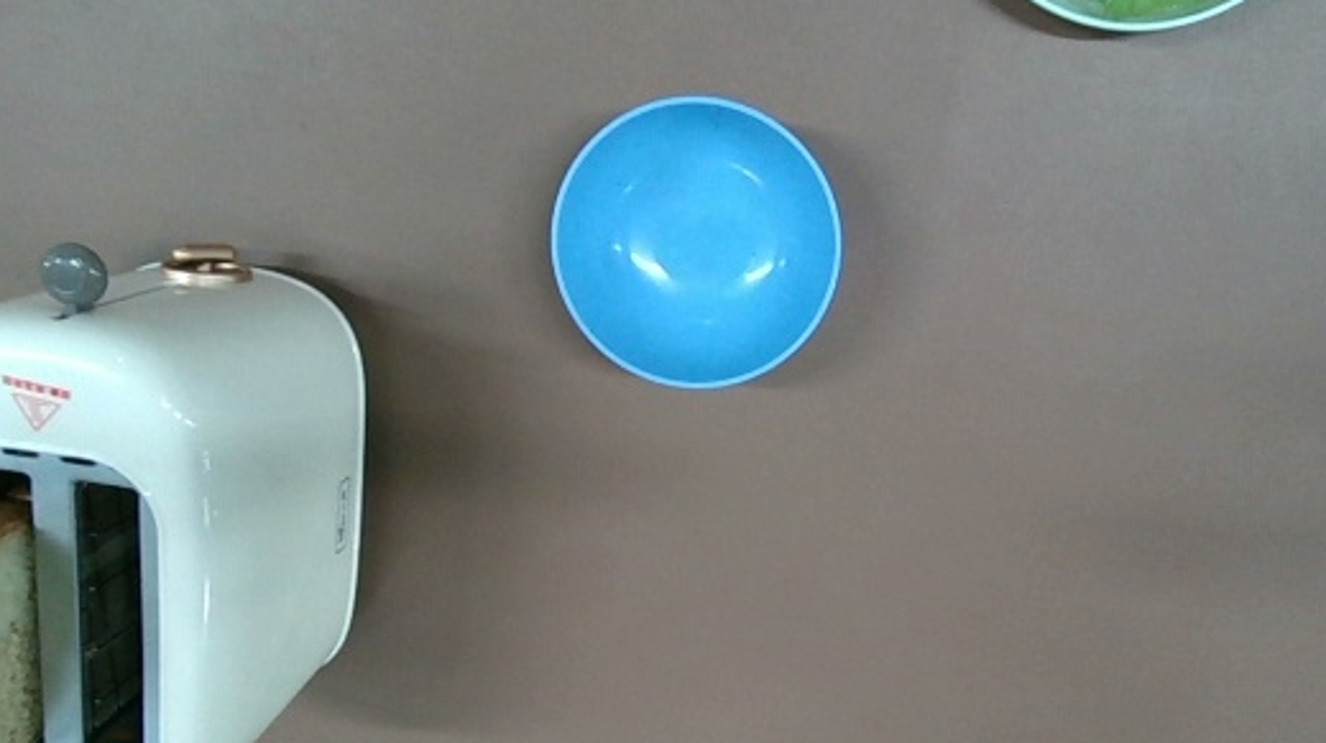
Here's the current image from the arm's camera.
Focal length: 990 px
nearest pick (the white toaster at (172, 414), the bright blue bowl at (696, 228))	the white toaster
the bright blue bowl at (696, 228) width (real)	5.3 in
